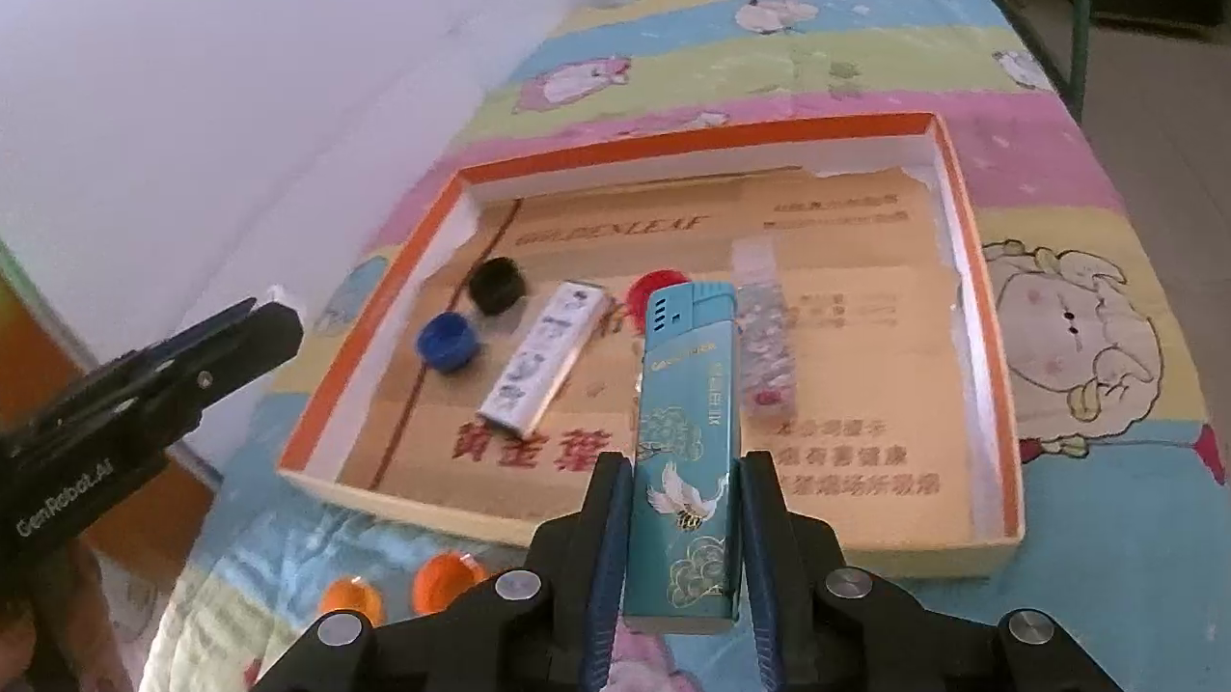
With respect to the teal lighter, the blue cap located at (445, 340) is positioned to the left in the frame.
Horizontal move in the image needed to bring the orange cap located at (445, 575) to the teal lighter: right.
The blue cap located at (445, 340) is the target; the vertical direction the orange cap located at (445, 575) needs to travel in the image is up.
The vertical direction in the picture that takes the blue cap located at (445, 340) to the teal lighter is down.
